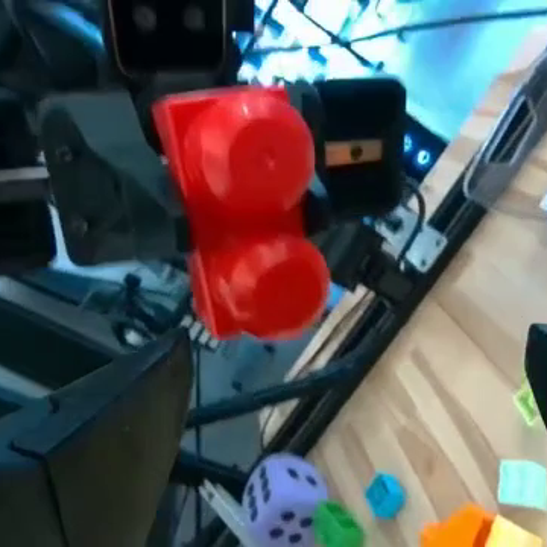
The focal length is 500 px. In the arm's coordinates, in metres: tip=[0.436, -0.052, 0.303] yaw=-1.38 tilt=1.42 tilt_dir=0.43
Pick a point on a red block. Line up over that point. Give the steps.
Red block: at (243, 205)
Spot straight below the gripper: right of the image
Offset right in the image: about 0.005 m (as if seen from straight overhead; perspective puts the point's pixel left of the landing spot)
Offset up in the image: about 0.021 m
Image right, in the arm's axes = (cos(yaw), sin(yaw)) = (cos(-1.38), sin(-1.38)) = (0.190, -0.982)
Image up, in the arm's axes = (-sin(yaw), cos(yaw)) = (0.982, 0.190)
Move = offset right * image right + offset up * image up = 0.005 * (0.190, -0.982) + 0.021 * (0.982, 0.190) = (0.022, -0.001) m
New position = tip + move = (0.436, -0.052) + (0.022, -0.001) = (0.458, -0.053) m
Length of the move = sqrt(0.022^2 + (-0.001)^2) = 0.022 m
Lined up already (within 0.02 m)? 0.022 >= 0.02, so no
